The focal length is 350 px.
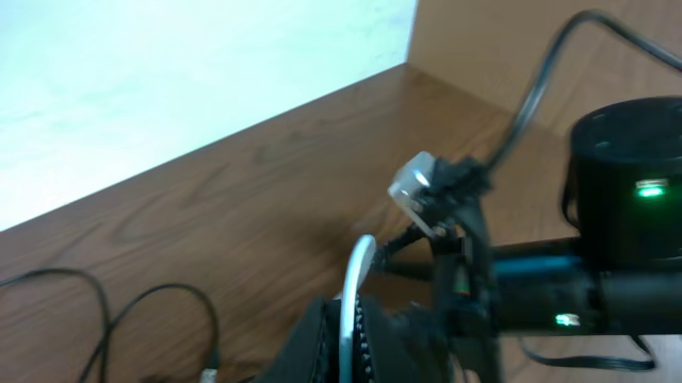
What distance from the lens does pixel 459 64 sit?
2.782 feet

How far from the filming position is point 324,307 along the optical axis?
0.09 m

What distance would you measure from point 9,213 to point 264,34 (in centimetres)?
44.3

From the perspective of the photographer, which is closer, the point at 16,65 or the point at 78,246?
the point at 16,65

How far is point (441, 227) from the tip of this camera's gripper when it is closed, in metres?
0.11

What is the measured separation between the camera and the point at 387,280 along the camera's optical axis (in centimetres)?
45.7

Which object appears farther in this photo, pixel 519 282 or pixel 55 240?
pixel 55 240

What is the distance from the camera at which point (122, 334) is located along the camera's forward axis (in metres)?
0.38

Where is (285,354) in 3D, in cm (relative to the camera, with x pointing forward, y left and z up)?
(6.4, 1.1, -3.0)

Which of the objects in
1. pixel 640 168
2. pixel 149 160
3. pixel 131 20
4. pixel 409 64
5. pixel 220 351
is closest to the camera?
pixel 640 168

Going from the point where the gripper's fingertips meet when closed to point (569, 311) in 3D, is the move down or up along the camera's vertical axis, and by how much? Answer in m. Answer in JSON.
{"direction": "down", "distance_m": 0.030}

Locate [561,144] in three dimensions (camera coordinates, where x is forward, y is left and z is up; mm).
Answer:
(742, -470, 104)

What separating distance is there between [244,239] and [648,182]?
1.433ft

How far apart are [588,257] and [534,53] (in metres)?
0.69

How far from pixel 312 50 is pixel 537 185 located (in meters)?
0.50

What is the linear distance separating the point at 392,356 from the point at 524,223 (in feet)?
1.88

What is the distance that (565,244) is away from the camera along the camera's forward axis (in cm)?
19.9

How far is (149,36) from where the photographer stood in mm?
455

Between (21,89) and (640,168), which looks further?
(21,89)

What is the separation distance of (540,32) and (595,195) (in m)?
0.69

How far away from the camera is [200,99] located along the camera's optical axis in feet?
1.84

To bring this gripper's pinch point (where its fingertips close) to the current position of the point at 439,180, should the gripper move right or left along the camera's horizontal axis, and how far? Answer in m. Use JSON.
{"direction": "right", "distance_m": 0.052}

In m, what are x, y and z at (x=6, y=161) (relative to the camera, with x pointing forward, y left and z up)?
(0.413, 0.405, 0.037)

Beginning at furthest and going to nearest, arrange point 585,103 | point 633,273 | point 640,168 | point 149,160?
point 585,103
point 149,160
point 633,273
point 640,168

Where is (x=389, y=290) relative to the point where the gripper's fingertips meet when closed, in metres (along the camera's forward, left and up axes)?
(0.350, -0.060, -0.094)

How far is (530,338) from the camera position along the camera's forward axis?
41.8 cm

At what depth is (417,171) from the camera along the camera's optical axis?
0.621 ft
